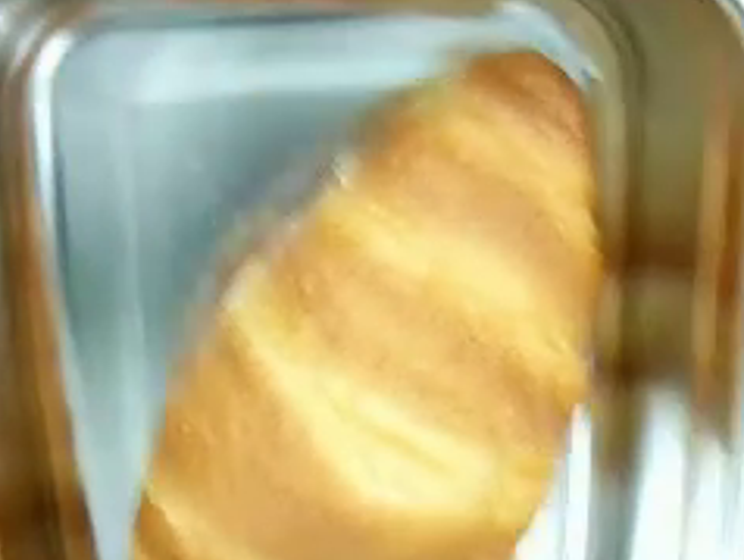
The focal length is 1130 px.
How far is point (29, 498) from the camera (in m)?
0.19
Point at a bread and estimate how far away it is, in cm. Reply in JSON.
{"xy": [386, 380], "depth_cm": 16.9}
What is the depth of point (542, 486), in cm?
18.6
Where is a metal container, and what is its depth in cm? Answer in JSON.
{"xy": [107, 98], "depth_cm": 19.3}
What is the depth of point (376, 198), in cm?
17.4
